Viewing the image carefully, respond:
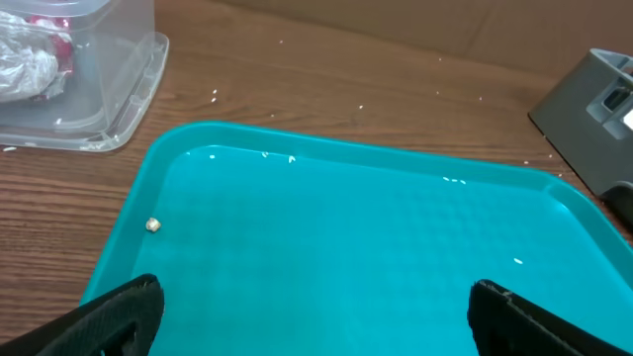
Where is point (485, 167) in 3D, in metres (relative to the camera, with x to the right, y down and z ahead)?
(0.170, -0.012, 0.324)

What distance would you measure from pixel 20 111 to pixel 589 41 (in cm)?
79.5

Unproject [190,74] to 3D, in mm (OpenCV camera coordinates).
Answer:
(-134, -111, 338)

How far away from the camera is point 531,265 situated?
0.263m

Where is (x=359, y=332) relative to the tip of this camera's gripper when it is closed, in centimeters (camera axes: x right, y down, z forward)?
(2.6, 5.8, 9.6)

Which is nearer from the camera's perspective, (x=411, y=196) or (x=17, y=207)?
(x=17, y=207)

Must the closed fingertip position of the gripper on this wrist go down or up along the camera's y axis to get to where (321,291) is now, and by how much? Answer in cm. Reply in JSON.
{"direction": "down", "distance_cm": 3.8}

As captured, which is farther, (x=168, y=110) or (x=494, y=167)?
(x=494, y=167)

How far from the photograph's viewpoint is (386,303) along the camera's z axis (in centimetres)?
20.9

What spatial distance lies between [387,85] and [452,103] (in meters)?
0.095

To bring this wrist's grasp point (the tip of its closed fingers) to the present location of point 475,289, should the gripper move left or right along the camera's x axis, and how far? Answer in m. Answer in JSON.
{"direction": "right", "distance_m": 0.048}

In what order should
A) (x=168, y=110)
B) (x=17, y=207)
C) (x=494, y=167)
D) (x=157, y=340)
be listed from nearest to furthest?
(x=157, y=340)
(x=17, y=207)
(x=168, y=110)
(x=494, y=167)

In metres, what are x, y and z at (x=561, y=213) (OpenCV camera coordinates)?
(0.247, 0.034, 0.323)

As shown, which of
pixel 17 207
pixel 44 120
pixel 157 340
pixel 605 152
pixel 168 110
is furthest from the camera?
pixel 605 152

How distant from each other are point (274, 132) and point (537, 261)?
0.247 meters

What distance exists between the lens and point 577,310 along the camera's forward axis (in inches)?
9.51

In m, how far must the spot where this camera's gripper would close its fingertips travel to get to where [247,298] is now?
0.110

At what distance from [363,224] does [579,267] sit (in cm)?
19.6

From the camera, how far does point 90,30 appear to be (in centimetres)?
19.0

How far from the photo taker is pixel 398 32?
20.99 inches

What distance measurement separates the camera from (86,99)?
0.226m

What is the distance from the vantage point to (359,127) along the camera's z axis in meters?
0.345

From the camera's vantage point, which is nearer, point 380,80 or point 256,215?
point 256,215

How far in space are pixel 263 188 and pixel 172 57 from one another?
21.0 cm

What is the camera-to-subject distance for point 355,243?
23.5 centimetres

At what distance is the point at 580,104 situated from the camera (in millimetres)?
399

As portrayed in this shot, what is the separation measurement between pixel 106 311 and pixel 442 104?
436mm
